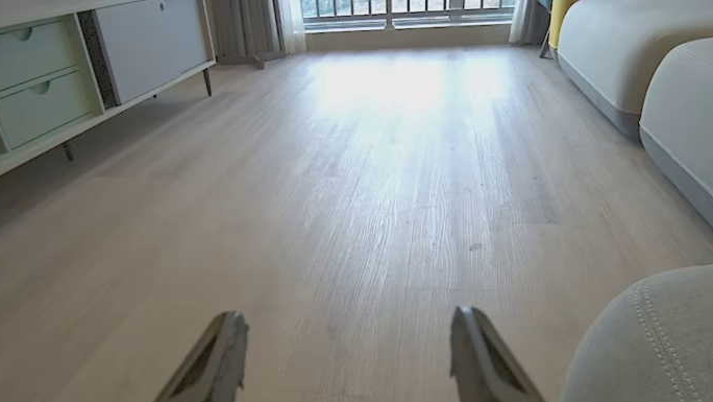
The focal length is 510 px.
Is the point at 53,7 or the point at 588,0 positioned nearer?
the point at 53,7

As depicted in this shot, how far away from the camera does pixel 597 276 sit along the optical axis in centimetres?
102.9

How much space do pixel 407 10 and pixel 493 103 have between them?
6.012 ft

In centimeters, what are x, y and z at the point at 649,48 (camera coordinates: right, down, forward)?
(84.0, -43.4, 152.0)

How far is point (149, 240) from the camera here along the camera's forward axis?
1296 mm

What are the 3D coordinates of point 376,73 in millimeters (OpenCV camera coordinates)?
(110, -690, 2877)

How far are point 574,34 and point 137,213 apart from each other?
189.7cm

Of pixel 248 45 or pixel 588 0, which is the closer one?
pixel 588 0

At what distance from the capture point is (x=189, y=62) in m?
2.39

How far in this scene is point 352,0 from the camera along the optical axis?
3.75 metres

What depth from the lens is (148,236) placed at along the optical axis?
1318 mm

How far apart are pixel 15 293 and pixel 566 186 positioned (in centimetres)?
138.9

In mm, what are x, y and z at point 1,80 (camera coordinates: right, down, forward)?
(-970, -328, 1394)

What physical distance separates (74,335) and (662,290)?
38.77 inches

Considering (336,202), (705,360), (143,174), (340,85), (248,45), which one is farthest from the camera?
(248,45)

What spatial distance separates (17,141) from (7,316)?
2.046 feet

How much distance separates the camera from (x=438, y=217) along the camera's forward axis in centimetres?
130.8

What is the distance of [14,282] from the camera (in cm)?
115.7

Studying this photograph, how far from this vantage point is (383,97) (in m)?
2.41

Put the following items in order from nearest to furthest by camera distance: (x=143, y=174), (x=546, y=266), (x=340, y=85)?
(x=546, y=266) → (x=143, y=174) → (x=340, y=85)

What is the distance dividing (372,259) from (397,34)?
9.049 ft

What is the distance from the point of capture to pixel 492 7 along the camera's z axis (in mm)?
3696
